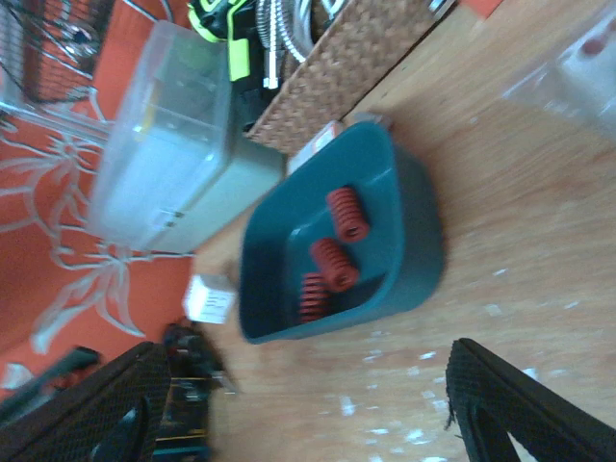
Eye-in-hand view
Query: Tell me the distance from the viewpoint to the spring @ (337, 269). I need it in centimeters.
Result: I'd say 35.3 cm.
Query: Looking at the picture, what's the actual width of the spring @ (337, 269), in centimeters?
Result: The spring @ (337, 269): about 2.9 cm.
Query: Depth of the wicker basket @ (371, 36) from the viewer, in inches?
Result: I'd estimate 14.0 in.
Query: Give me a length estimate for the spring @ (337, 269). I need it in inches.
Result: Somewhere around 2.3 in.
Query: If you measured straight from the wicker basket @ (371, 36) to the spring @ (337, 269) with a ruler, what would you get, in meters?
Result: Somewhere around 0.224 m.
